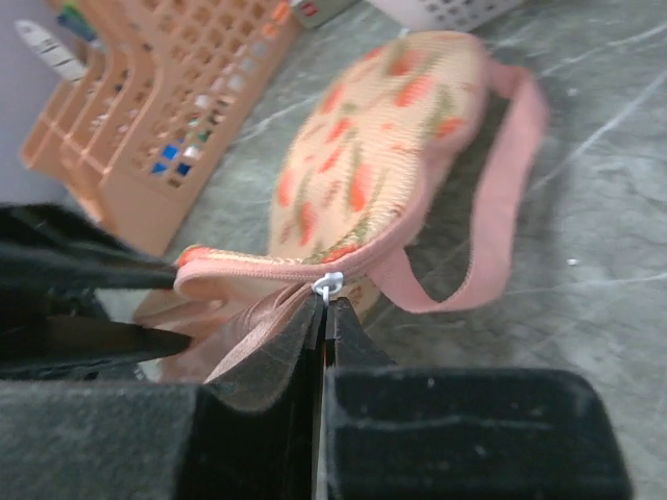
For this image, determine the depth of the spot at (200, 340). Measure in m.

around 0.207 m

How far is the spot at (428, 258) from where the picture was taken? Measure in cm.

around 28.6 cm

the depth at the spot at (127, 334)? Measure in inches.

around 8.2 in

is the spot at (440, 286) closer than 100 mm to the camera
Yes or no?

no

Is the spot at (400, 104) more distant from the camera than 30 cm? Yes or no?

no

